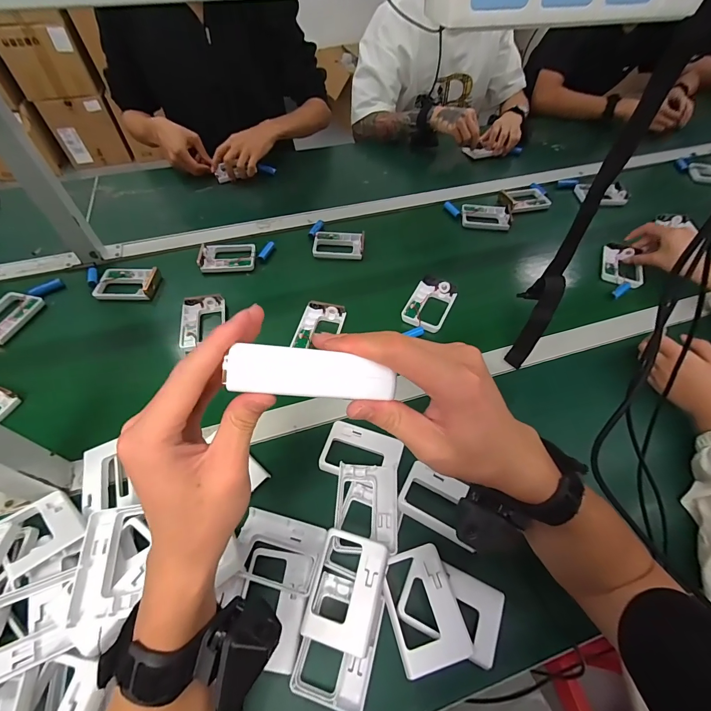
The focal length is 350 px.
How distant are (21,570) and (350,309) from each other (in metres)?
0.553

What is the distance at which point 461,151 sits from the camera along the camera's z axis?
0.944 m

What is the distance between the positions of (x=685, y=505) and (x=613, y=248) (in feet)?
1.651

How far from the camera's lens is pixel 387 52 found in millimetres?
936

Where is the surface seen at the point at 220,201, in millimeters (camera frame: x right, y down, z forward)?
(-311, -354, 809)

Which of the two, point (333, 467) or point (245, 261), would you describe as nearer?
point (333, 467)

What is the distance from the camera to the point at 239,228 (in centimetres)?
73.9

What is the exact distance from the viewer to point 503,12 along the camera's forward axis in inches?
7.19

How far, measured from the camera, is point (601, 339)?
1.694 feet

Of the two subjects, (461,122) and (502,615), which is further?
(461,122)

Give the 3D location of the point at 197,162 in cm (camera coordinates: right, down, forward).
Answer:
(-37.1, -45.5, 82.6)

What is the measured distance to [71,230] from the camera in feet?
1.994

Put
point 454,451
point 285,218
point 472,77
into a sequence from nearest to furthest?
point 454,451 < point 285,218 < point 472,77

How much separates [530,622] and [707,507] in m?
0.242

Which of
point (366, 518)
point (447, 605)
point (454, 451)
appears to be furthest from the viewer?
point (366, 518)

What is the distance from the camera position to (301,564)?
1.205ft

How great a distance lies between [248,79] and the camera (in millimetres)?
868

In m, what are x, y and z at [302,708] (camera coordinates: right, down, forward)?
(-0.049, 0.327, 0.326)

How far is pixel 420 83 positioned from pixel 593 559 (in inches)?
48.74

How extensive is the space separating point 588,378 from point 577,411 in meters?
0.064

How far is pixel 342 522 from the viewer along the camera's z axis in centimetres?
39.8

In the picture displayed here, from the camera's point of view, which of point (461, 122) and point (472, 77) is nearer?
point (461, 122)

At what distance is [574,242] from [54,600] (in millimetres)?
631
